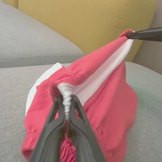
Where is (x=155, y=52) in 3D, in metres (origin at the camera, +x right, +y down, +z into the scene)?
(0.412, -0.159, 0.877)

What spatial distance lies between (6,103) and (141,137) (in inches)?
9.08

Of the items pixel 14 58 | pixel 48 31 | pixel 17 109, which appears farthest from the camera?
pixel 48 31

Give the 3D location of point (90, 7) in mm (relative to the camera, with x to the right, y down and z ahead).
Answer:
(44, -365, 766)

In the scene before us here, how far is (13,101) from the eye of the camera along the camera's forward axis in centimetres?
24.2

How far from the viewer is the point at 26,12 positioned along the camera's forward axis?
1277 millimetres

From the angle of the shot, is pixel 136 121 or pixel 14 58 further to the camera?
pixel 14 58

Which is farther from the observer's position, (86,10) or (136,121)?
(86,10)

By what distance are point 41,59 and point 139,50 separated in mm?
625

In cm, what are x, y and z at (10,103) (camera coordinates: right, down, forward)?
(-11.4, 3.7, 23.4)

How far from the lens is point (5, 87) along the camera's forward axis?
0.886ft

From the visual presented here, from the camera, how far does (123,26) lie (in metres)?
0.712

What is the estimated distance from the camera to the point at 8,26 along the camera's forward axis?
0.649 metres

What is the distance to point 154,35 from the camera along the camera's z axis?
32.2 cm

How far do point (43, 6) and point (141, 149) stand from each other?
43.67 inches

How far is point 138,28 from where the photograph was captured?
0.789m

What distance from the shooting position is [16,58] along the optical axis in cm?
50.6

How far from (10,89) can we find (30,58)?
294 millimetres

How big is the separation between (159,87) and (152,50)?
0.474 metres

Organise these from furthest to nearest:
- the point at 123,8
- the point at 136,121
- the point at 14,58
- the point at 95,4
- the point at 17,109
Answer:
the point at 95,4
the point at 123,8
the point at 14,58
the point at 136,121
the point at 17,109

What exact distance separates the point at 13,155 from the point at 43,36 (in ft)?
1.976

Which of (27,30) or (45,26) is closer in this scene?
(27,30)

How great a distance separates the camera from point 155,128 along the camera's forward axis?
0.956 ft
